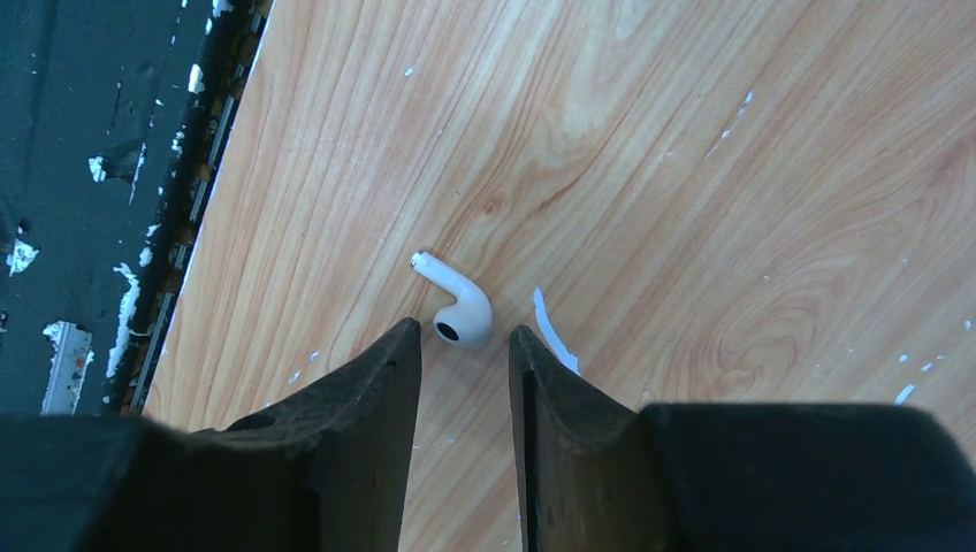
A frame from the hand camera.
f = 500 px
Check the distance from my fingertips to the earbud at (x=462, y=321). 0.006 m, roughly.
